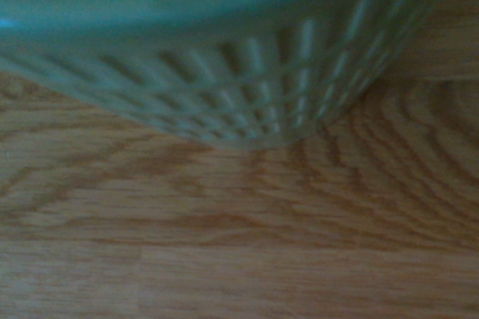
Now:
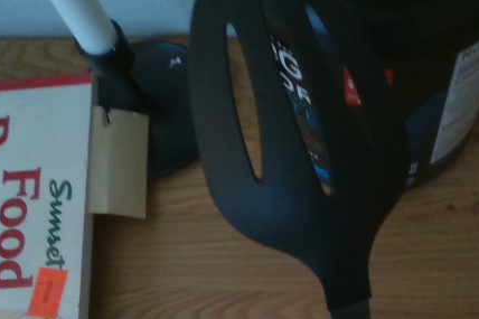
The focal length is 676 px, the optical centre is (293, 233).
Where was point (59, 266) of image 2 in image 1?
out of view
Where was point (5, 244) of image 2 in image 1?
out of view
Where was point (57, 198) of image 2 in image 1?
out of view
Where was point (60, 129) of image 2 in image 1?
out of view
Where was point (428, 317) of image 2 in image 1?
out of view
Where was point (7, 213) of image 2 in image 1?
out of view
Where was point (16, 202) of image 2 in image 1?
out of view
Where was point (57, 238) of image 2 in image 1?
out of view
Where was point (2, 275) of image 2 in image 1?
out of view
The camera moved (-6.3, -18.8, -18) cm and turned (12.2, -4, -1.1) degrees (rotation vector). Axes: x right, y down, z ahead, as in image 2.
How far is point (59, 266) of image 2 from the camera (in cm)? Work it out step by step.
In image 1: out of view, so can't triangulate
Estimated depth ≈ 39.3 cm
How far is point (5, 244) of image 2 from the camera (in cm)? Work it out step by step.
In image 1: out of view, so can't triangulate
Estimated depth ≈ 40.1 cm
